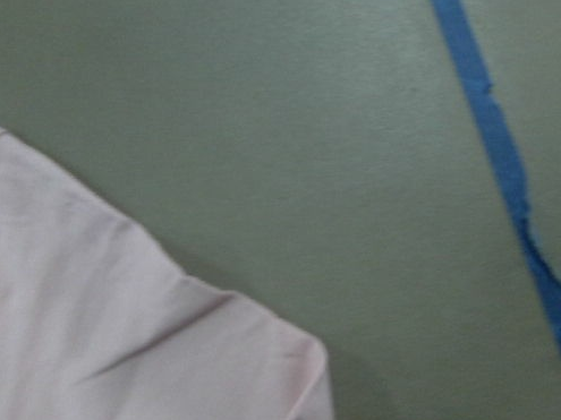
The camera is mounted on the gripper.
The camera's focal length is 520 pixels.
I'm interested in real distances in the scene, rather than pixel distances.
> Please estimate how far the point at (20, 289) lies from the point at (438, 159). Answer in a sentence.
The distance of the point at (20, 289) from the point at (438, 159) is about 15.7 cm.
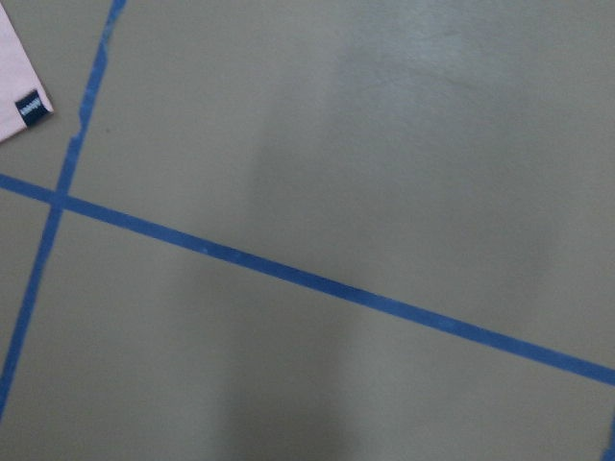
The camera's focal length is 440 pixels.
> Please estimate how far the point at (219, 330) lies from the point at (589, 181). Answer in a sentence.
The distance of the point at (219, 330) from the point at (589, 181) is about 26.1 cm.
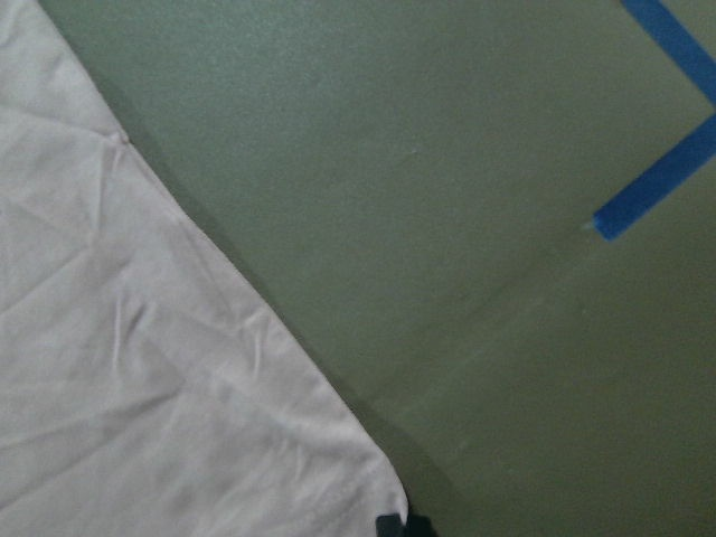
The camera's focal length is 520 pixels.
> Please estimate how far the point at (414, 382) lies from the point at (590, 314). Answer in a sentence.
The distance of the point at (414, 382) from the point at (590, 314) is about 5.8 cm.
